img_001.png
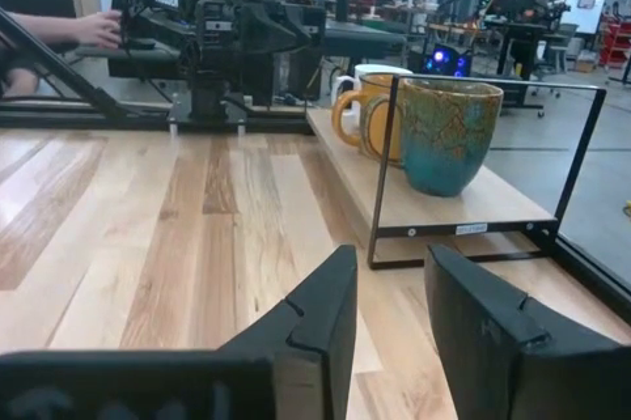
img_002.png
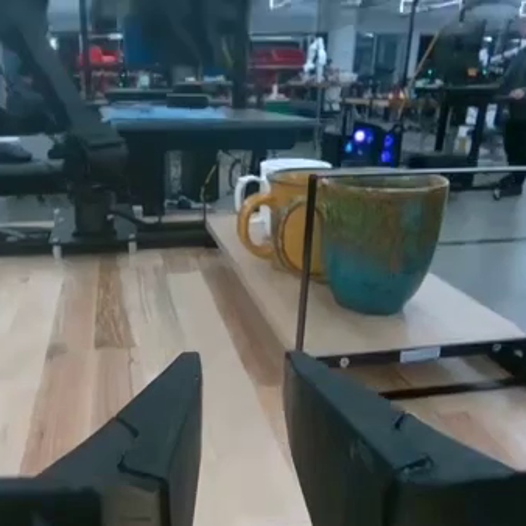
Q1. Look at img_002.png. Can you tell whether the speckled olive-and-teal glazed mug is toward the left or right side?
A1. right

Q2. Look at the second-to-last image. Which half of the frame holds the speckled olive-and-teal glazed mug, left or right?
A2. right

